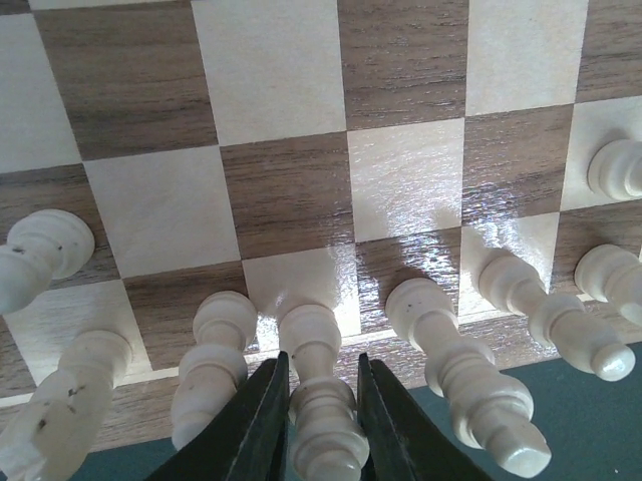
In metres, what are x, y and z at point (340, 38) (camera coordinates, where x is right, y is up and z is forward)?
(0.004, 0.046, 0.087)

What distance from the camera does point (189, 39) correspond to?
3.25 inches

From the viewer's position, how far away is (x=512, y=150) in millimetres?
104

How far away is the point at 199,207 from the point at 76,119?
0.104ft

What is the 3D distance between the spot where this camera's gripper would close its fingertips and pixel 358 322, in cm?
2.5

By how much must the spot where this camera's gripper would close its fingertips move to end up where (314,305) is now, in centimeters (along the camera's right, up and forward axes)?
(-0.3, 1.6, 1.5)

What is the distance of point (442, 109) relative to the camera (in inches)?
3.81

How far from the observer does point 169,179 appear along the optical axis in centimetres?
9.3

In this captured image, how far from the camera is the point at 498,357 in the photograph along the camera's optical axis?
130 millimetres

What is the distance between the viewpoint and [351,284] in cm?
11.1

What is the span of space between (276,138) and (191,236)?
32mm

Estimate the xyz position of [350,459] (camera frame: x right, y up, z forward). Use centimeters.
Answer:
(0.5, -4.2, 7.5)

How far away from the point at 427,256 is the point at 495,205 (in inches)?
0.91

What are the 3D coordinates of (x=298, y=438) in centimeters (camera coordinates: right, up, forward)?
(-0.5, -3.9, 7.7)

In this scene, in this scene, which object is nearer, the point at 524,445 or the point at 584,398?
the point at 524,445

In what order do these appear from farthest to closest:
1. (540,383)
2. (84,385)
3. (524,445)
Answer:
(540,383), (84,385), (524,445)

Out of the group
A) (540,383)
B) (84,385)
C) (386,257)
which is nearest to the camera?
(84,385)

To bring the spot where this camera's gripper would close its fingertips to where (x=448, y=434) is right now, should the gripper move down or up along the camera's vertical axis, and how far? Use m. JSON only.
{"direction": "down", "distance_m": 0.053}

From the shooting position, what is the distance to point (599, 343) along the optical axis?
8.2 cm

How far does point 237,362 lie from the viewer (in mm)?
85

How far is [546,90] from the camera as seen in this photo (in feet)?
0.325

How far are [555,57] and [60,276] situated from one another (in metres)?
0.128

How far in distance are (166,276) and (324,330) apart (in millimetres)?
43

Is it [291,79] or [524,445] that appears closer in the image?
[524,445]

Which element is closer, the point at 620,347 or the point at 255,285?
the point at 620,347

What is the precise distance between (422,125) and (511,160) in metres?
0.028

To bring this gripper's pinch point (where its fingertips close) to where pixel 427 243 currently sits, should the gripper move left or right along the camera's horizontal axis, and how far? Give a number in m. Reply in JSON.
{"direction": "right", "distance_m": 0.029}
